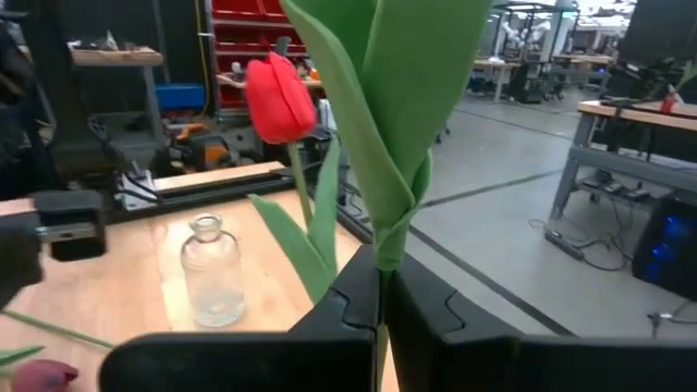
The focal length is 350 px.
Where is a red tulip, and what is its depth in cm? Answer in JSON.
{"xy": [279, 101], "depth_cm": 17.6}
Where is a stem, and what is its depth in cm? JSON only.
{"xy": [25, 319], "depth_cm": 40.1}
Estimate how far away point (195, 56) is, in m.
3.74
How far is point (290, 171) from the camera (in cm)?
79.8
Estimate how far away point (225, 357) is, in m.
0.04
